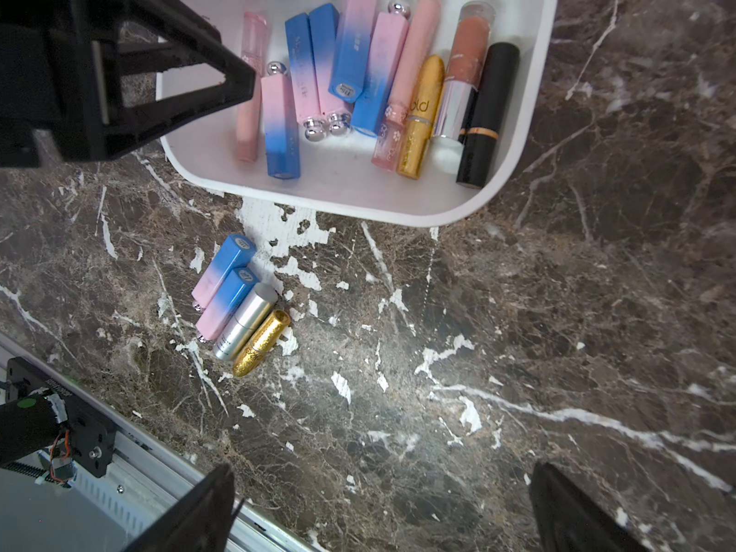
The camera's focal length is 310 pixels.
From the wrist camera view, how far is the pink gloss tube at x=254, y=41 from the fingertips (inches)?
11.4 inches
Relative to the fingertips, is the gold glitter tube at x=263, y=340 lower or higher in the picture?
higher
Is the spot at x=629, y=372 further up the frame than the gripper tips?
yes
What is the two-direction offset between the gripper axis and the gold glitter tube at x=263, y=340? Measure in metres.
left by 0.105 metres, down by 0.079 metres
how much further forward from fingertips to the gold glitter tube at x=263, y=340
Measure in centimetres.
15.5 centimetres
